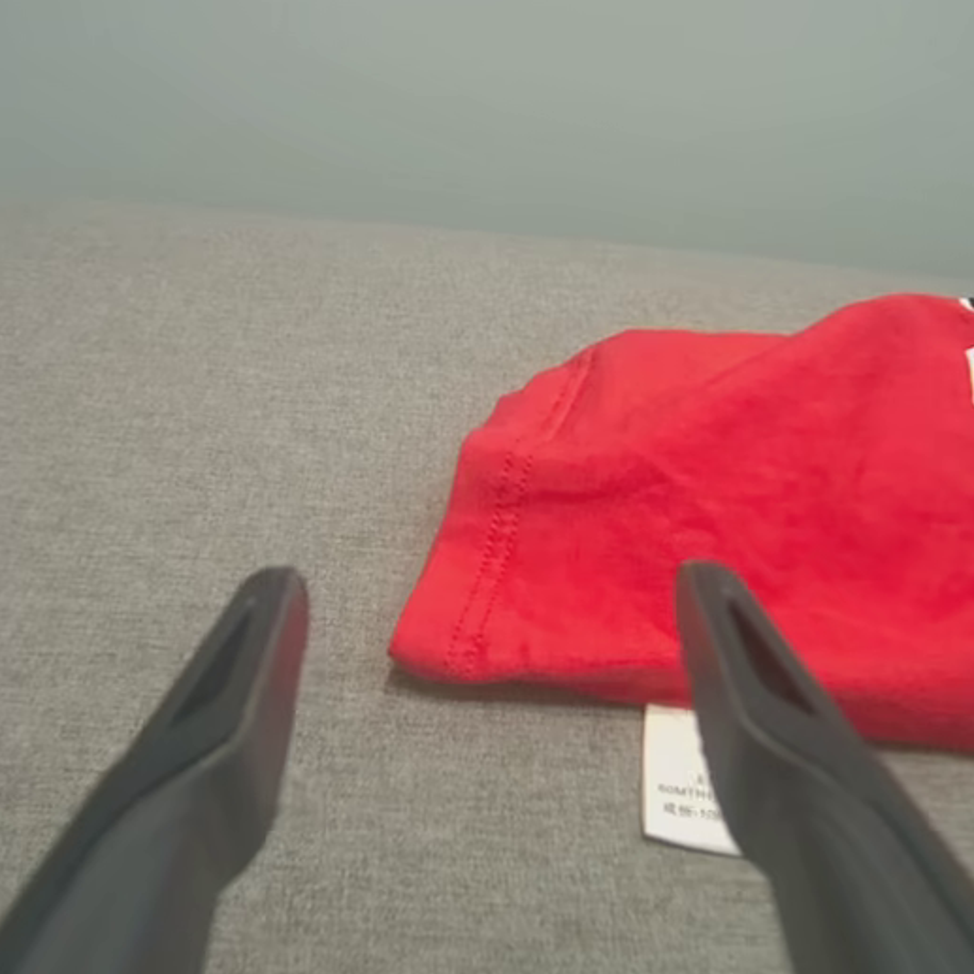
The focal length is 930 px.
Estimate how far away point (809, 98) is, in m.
0.677
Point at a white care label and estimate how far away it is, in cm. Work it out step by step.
Position in the image: (679, 797)
Edges: (647, 706), (693, 848)
Size in the image = √((693 - 647)² + (848 - 706)²) = 149 px
Physical size ≈ 3.2 cm
Distance = focal length · physical size / size in the image = 930 · 3.2 / 149 = 20.0 cm
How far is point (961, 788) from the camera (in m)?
0.197
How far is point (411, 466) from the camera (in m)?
0.262
